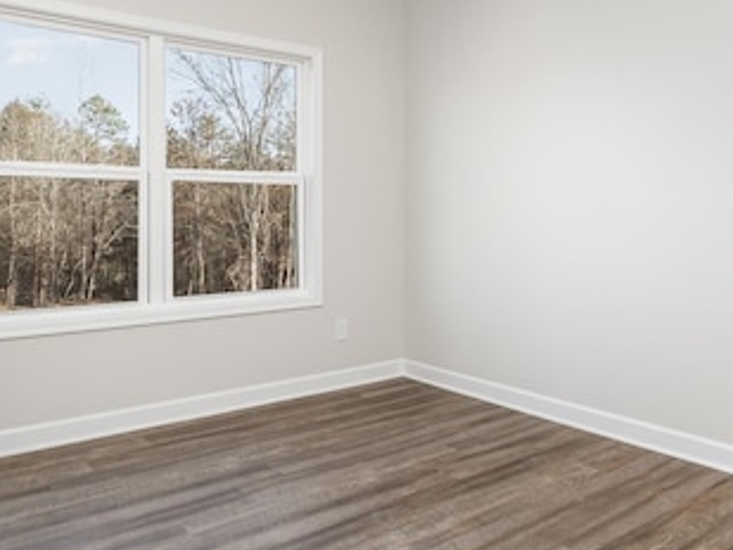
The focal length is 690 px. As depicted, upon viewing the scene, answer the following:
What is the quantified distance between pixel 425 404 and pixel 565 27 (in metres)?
2.24

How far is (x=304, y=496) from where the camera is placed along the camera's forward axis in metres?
2.82

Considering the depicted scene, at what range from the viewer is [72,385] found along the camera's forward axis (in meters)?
3.62

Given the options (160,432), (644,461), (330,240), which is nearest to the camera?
(644,461)

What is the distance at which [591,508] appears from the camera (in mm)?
2556

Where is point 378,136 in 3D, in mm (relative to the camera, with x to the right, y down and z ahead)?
(98, -925, 4513)

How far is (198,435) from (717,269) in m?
2.60

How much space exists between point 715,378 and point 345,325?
2.31m

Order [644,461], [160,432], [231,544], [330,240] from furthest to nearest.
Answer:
[330,240] > [160,432] > [644,461] > [231,544]

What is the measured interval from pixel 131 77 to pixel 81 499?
209 centimetres

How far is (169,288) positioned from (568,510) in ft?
7.88

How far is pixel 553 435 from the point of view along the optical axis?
3388mm

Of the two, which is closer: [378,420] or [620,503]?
[620,503]

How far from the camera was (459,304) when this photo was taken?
4.24 meters

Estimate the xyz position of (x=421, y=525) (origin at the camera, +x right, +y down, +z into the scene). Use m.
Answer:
(0.21, 0.88, 2.51)

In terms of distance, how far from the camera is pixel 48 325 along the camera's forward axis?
3.58 m

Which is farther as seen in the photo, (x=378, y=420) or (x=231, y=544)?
(x=378, y=420)

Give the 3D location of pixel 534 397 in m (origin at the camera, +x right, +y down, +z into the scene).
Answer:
(0.94, 0.66, 3.73)

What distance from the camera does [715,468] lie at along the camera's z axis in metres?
2.83

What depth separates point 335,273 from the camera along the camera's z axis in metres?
4.41

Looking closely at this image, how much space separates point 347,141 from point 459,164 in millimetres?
740

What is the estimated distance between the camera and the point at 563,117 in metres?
3.44

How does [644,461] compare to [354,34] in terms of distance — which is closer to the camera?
[644,461]
